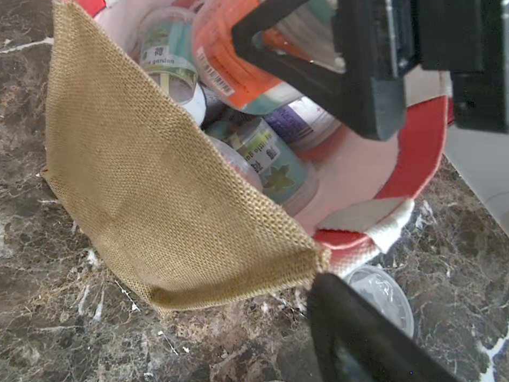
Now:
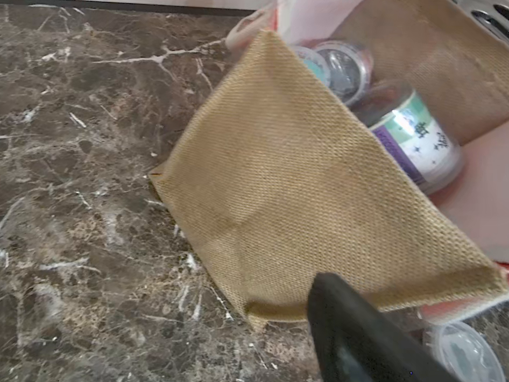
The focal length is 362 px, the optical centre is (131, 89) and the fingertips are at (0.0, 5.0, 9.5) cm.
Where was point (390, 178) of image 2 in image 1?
[208, 160]
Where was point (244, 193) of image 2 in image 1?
[107, 185]
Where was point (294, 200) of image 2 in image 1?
[149, 188]
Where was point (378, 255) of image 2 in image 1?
[228, 240]
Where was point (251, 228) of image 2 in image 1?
[122, 221]
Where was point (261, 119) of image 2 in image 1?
[97, 104]
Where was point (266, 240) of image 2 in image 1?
[135, 232]
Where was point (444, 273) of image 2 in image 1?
[280, 257]
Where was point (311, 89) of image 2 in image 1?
[120, 66]
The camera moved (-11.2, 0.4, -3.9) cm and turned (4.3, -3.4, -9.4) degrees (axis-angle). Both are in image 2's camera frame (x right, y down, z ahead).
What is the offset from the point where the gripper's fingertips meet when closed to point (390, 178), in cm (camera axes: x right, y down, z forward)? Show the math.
Match in image 1: (208, 160)
Lens distortion: small
With the camera's turn undone = (208, 160) rotated by (-4.3, 3.4, 9.4) degrees = (217, 204)
Disparity in x = 217 - 390 = -173 px
Pixels from centre = 217 - 131 = 86 px
Depth = (focal length * move right - pixels from centre * move ahead) / disparity = (362 * (-11.2) - 86 * (-3.9)) / (-173) = (-4054.4 - (-335.4)) / (-173) = -3719 / (-173) = 21.5 cm
Right of the camera ~ 15.5 cm
Down from the camera ~ 4.9 cm
From the fingertips = (right, down, depth) - fingertips = (15.5, 4.9, 21.5) - (0.0, 5.0, 9.5) = (15.5, -0.1, 12.0) cm
Is that point where the fingertips would close? no
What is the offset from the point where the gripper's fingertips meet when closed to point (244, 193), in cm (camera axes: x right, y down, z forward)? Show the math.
Match in image 1: (107, 185)
Lens distortion: small
With the camera's turn undone = (107, 185) rotated by (-4.3, 3.4, 9.4) degrees = (110, 211)
Disparity in x = 110 - 244 = -134 px
Pixels from centre = 110 - 131 = -21 px
Depth = (focal length * move right - pixels from centre * move ahead) / disparity = (362 * (-11.2) - (-21) * (-3.9)) / (-134) = (-4054.4 - 81.9) / (-134) = -4136.3 / (-134) = 30.9 cm
Right of the camera ~ 9.6 cm
Down from the camera ~ 8.3 cm
From the fingertips = (right, down, depth) - fingertips = (9.6, 8.3, 30.9) - (0.0, 5.0, 9.5) = (9.6, 3.3, 21.4) cm
Is that point where the fingertips would close? no
